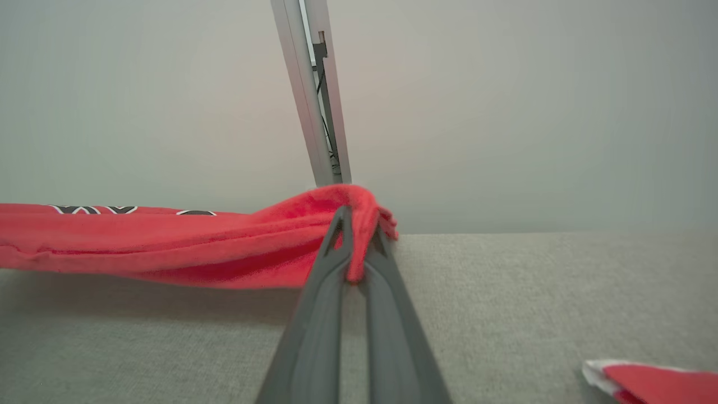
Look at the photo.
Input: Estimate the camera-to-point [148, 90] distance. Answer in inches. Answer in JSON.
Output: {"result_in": 18.2}
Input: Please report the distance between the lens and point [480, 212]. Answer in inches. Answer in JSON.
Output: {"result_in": 21.6}
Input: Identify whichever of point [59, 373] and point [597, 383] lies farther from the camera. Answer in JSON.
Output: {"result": "point [59, 373]"}
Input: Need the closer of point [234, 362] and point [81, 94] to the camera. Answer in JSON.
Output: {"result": "point [234, 362]"}
